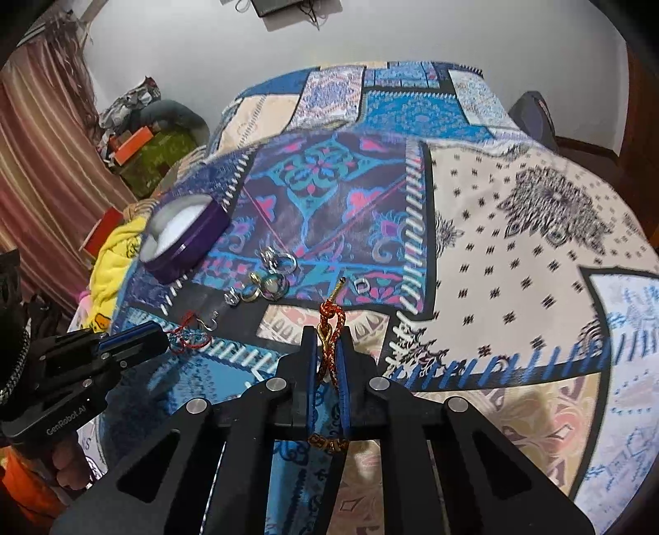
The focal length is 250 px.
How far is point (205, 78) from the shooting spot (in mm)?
1126

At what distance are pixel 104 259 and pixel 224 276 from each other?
48.8 centimetres

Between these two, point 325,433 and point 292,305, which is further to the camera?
point 292,305

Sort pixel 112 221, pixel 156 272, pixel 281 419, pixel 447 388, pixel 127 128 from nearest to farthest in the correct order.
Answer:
pixel 281 419 → pixel 447 388 → pixel 156 272 → pixel 112 221 → pixel 127 128

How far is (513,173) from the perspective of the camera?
0.160 meters

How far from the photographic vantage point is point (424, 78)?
0.454 metres

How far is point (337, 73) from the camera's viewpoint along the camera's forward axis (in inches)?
21.82

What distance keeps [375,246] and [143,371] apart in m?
0.214

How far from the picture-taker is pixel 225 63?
104.3 centimetres

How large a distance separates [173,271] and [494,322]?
0.252 metres

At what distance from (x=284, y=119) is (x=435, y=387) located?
0.621 metres

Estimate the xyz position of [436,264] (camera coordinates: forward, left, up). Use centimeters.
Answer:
(16.7, -8.1, 0.5)

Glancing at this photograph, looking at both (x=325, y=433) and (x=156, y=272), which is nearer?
(x=325, y=433)

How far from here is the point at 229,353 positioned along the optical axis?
0.160m

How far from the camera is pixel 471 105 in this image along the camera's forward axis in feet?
1.312

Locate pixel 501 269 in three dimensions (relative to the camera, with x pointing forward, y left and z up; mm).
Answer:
(122, -106, 2)

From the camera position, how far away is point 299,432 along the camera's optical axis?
0.210 ft
